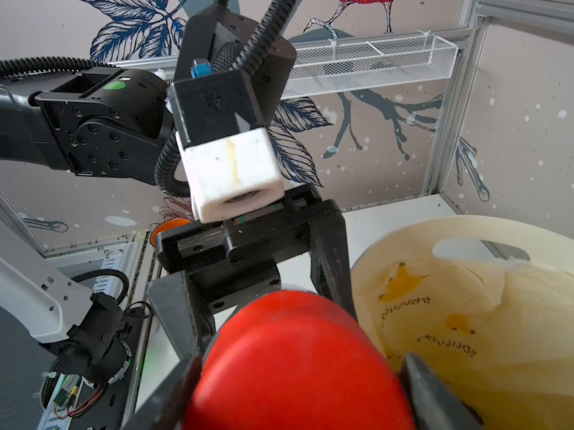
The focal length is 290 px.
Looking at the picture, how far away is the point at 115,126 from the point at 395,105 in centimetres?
62.2

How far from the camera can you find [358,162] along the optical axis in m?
0.746

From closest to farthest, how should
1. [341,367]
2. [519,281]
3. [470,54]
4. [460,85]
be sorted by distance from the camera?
[341,367]
[519,281]
[470,54]
[460,85]

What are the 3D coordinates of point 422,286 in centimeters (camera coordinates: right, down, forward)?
(15.7, 7.6, 33.7)

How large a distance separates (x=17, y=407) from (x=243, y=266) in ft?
1.849

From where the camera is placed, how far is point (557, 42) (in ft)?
1.462

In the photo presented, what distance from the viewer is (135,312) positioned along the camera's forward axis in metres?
0.583

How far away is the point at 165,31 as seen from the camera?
512 millimetres

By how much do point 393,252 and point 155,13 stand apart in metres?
0.523

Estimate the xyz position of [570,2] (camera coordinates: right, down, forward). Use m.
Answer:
(0.406, -0.283, 0.391)

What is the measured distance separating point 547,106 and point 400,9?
1.019 ft

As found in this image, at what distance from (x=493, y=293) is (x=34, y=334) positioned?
55.1 cm

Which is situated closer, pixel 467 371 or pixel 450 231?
pixel 450 231

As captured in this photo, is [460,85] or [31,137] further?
[460,85]

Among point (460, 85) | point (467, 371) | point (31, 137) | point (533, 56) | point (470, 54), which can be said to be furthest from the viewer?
point (460, 85)

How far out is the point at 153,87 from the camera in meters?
0.243

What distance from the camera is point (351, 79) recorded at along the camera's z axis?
542 millimetres

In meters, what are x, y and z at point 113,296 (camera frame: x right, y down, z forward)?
(-0.353, 0.154, 0.628)

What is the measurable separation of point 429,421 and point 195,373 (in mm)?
65

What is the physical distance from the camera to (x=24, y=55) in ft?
1.645

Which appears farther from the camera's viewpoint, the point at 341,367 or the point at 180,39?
the point at 180,39

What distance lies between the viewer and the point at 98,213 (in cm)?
71.2

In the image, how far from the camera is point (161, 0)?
1.590ft
